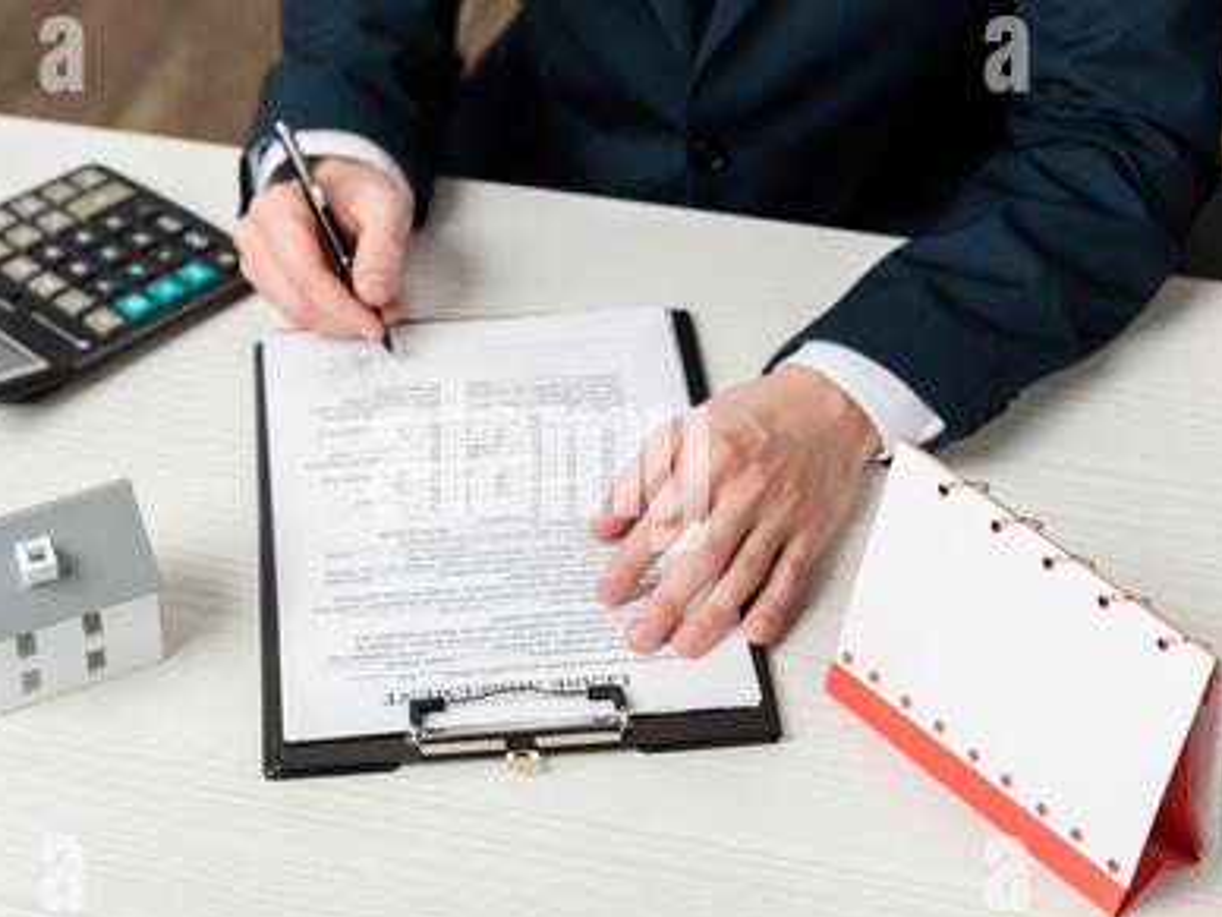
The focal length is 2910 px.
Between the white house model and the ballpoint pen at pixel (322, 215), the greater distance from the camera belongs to the ballpoint pen.
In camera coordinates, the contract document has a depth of 4 feet.
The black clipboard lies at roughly 4 feet from the camera.
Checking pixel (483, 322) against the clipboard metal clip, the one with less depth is the clipboard metal clip.
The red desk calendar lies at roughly 4 feet from the camera.
